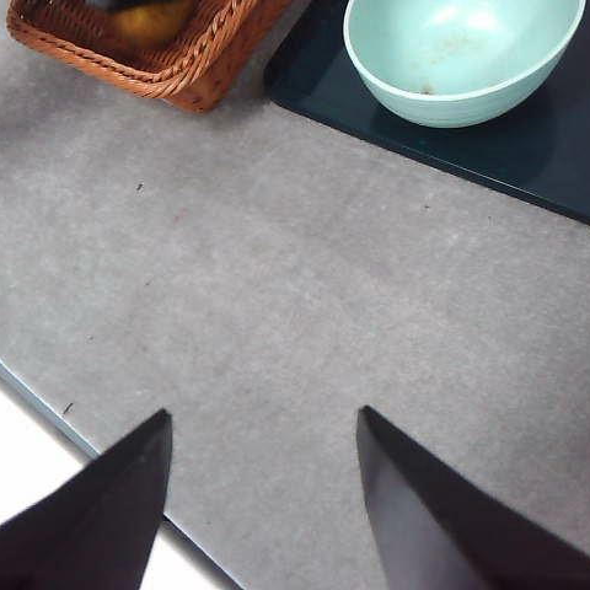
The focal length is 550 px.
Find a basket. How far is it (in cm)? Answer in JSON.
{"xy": [191, 66], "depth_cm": 33.4}
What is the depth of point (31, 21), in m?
0.42
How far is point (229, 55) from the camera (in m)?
0.37
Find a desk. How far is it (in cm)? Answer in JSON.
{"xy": [264, 271], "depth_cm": 33.9}
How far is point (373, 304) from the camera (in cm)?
31.1
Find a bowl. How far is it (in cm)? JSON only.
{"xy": [460, 54], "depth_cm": 34.5}
